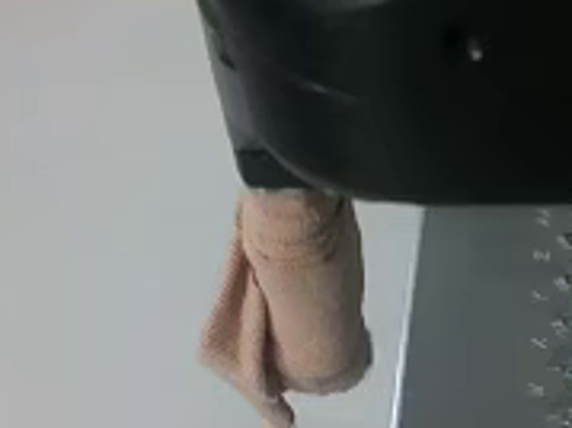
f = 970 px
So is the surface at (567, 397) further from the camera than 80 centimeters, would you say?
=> Nope
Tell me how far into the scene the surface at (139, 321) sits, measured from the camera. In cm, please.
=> 38 centimeters
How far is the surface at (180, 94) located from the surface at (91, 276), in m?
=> 0.10 meters
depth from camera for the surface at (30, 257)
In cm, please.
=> 40 centimeters
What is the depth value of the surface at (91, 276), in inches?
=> 15 inches
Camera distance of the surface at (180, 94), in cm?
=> 45 centimeters
